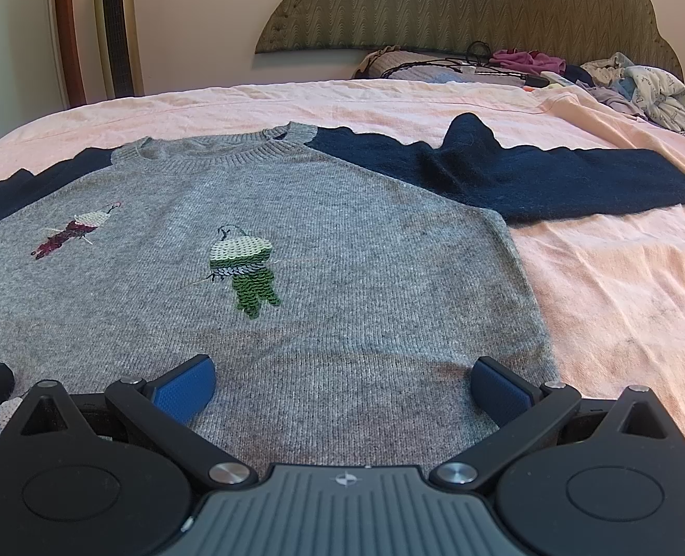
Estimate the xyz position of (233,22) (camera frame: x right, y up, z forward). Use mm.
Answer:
(-380, 886, 1091)

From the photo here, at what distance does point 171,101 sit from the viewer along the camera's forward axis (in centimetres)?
51.6

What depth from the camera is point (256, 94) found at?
0.52 meters

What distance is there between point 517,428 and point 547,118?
504 millimetres

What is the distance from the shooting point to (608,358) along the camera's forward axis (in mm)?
139

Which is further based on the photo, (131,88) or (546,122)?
(131,88)

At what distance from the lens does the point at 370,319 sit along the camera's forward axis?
0.543ft

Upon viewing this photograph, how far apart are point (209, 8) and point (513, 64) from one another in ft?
3.50

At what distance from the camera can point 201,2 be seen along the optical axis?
1.02 metres

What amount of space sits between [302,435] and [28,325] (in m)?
0.16

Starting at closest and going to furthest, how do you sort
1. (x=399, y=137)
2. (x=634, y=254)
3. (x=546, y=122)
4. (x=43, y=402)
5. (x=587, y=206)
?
1. (x=43, y=402)
2. (x=634, y=254)
3. (x=587, y=206)
4. (x=399, y=137)
5. (x=546, y=122)

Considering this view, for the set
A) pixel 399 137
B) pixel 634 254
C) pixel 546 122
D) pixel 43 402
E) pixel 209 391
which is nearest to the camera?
pixel 43 402

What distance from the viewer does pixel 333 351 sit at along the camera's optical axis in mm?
152

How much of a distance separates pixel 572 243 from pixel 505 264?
0.198 feet

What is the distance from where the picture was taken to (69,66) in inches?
41.05

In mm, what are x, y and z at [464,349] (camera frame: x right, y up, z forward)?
(50, -29, 151)

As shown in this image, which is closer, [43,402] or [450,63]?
[43,402]

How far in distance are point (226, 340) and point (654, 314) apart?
21.4cm

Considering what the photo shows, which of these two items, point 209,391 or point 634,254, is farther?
point 634,254

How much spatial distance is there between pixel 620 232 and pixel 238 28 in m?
1.34

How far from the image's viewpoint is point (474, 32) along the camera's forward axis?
115.7 cm

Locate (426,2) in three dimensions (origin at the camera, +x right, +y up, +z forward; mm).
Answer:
(293, 965, 1081)

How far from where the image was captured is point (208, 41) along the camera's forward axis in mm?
1119
